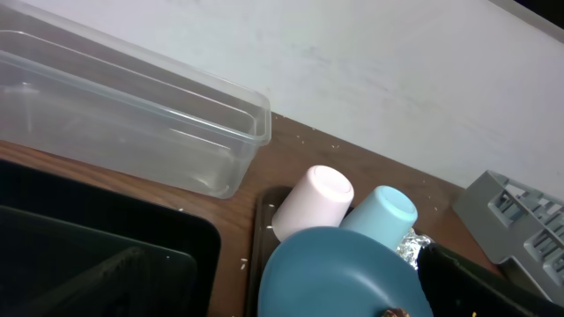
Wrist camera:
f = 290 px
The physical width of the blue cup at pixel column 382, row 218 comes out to 2 in.
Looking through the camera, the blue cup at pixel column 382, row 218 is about 12 in away.
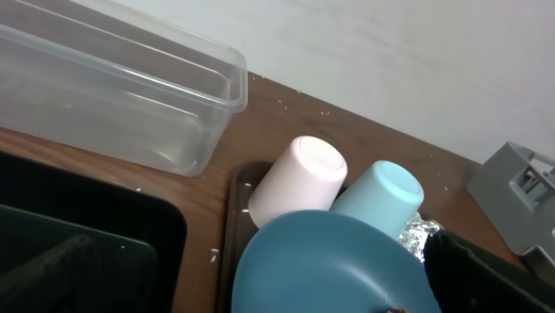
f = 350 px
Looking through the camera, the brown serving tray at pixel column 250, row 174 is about 15 in away.
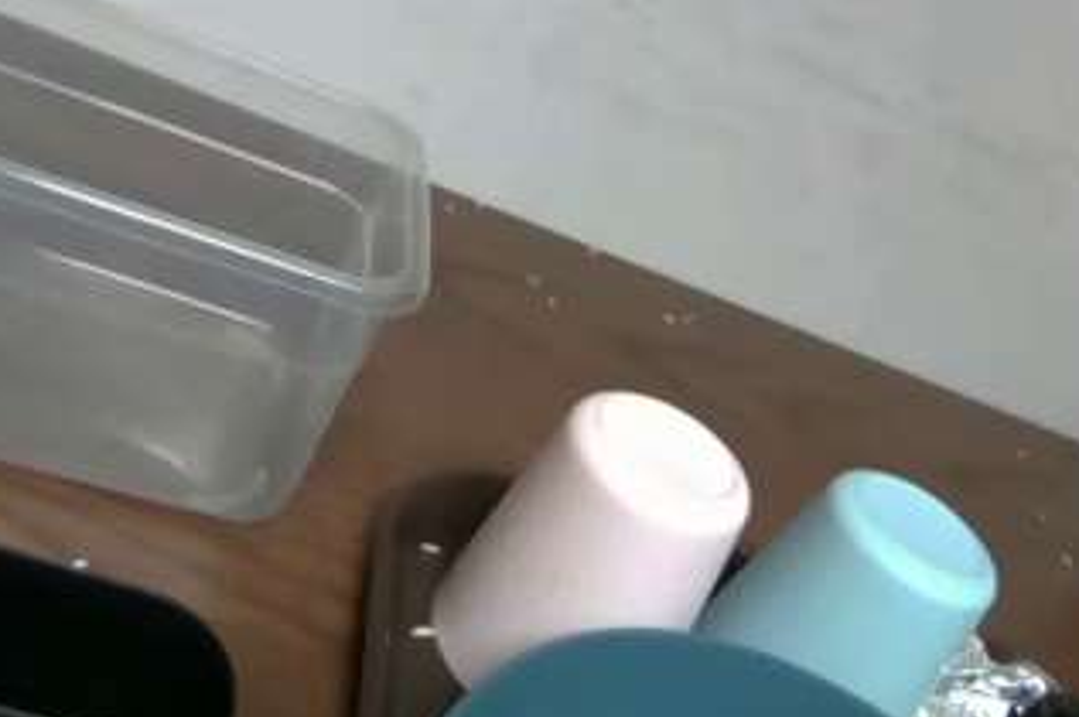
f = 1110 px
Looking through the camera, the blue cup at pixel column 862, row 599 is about 12 in away.
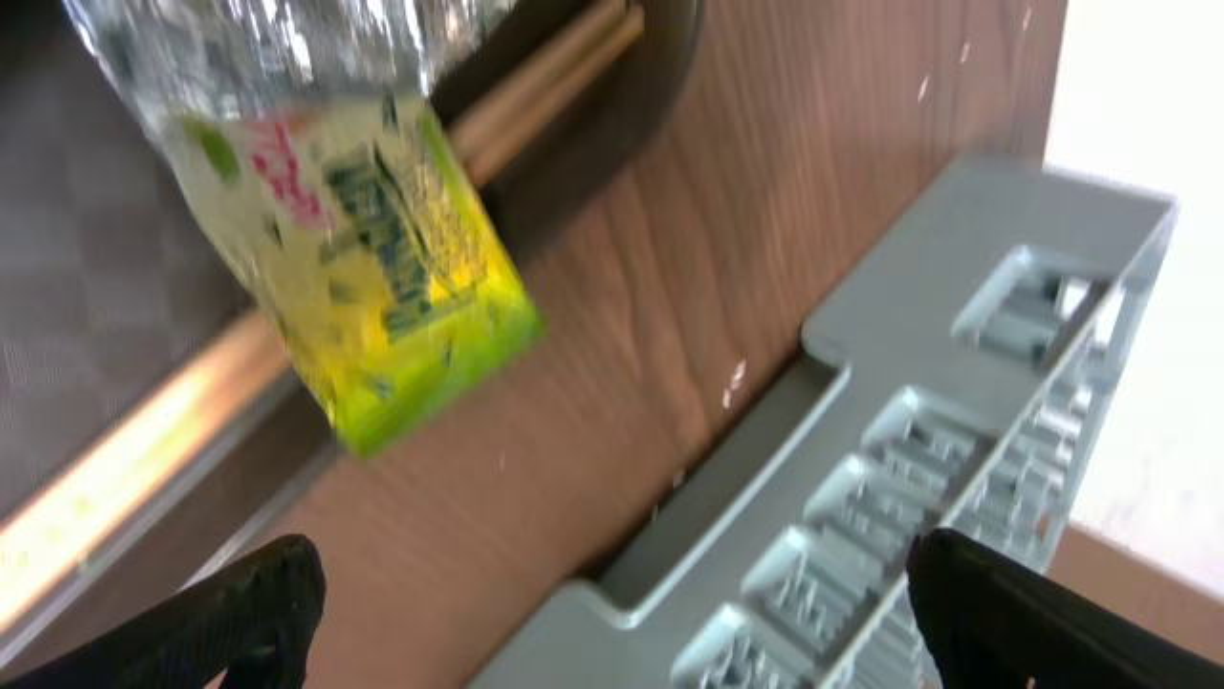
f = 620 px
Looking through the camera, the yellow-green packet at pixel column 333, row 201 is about 5 in away.
